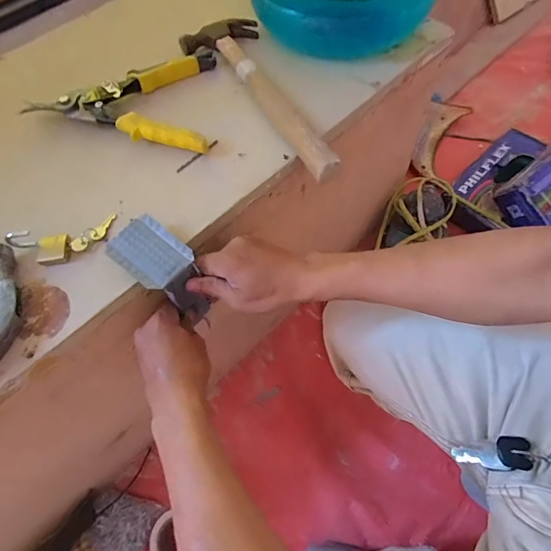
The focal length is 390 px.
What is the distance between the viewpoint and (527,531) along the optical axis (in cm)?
32.9

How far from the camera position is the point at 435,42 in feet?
1.731

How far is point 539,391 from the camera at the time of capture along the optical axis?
395mm

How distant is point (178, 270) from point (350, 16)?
36.7 centimetres

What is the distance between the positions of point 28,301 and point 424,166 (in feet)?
2.875

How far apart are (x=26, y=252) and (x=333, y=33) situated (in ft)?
1.418

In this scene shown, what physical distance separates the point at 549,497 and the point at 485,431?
0.073 metres

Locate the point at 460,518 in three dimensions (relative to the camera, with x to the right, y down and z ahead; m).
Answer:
(0.286, 0.376, 0.606)

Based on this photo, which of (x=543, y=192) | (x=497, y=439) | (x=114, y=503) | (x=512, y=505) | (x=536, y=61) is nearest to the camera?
(x=512, y=505)

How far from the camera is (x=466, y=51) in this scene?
3.652ft

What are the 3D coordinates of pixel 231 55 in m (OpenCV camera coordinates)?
(-0.058, -0.289, 0.515)

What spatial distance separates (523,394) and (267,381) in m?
0.422

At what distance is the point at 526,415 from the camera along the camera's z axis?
391 mm

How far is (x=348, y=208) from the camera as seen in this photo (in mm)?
632

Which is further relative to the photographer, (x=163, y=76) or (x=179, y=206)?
(x=163, y=76)

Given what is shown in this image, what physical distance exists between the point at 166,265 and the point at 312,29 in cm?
34.9

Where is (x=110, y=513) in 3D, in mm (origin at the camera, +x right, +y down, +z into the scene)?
(-257, 370, 611)

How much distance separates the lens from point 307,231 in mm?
582

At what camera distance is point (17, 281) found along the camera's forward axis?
381 millimetres

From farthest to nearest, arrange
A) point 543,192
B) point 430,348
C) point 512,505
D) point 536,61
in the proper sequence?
point 536,61
point 543,192
point 430,348
point 512,505

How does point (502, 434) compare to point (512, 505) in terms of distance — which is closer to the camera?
point (512, 505)

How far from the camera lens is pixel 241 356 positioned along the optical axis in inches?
29.50

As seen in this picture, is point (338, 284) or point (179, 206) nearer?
point (338, 284)
